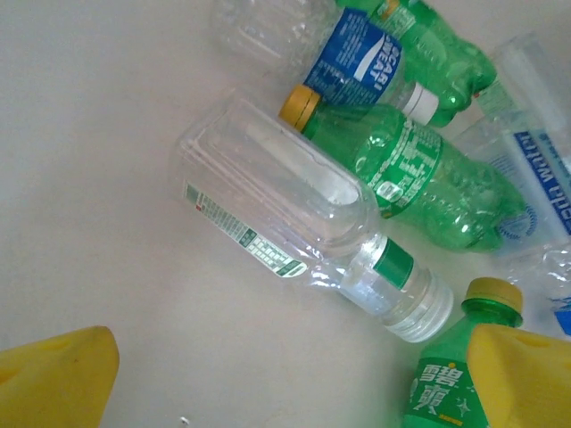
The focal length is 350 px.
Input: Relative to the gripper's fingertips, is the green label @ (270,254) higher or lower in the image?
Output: higher
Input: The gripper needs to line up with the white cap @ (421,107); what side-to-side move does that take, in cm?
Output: 9.0 cm to the right
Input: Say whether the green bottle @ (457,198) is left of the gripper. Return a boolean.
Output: false
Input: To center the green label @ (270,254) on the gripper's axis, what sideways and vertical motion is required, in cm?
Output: 1.0 cm to the left; 2.3 cm down
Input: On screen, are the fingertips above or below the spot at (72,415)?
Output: above
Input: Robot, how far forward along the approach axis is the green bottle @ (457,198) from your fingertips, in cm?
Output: 12.0 cm
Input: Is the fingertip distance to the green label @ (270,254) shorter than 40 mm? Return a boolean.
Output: false
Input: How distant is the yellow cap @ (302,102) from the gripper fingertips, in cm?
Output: 14.9 cm
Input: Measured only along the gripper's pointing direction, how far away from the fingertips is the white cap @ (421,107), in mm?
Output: 177 mm
